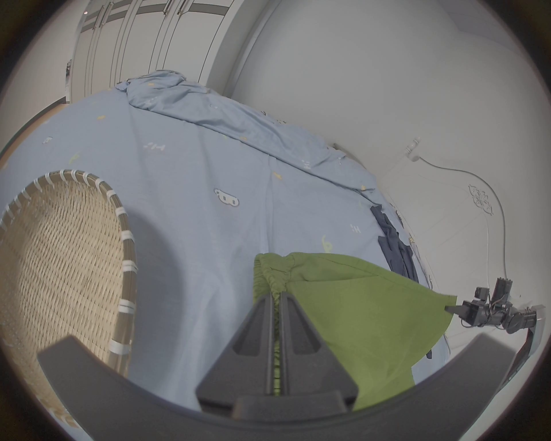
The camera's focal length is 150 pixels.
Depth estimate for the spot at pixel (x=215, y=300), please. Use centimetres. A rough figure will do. Depth: 16 cm.
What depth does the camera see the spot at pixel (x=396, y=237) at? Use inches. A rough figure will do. Looks like 22 in.
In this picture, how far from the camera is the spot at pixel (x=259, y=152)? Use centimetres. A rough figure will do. Close to 45 cm.
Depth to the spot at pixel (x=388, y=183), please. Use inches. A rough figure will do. 41 in, roughly.
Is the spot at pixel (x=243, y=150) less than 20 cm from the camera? Nope
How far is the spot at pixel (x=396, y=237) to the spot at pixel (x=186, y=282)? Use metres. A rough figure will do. I get 0.76 m.
